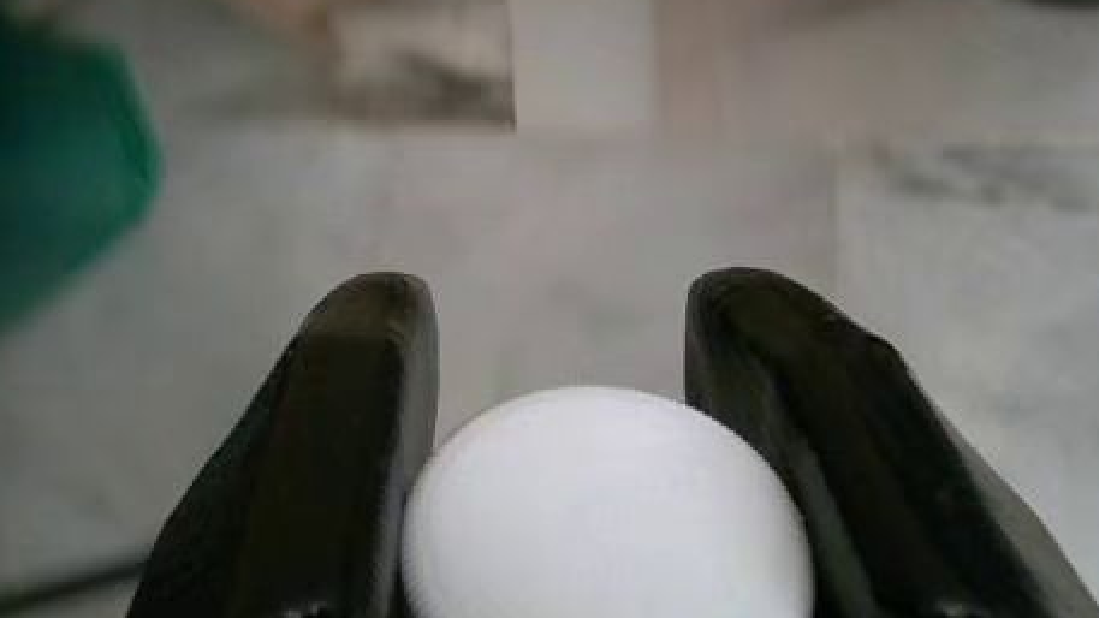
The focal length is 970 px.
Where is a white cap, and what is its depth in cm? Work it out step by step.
Pixel: (602, 561)
Edges: (407, 599), (814, 599)
Apparent size = 814 - 407 = 407 px
Actual size ≈ 2.6 cm
Depth = focal length · actual size / apparent size = 970 · 2.6 / 407 = 6.2 cm
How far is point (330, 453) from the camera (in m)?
0.065
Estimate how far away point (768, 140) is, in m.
0.704
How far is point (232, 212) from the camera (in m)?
0.819
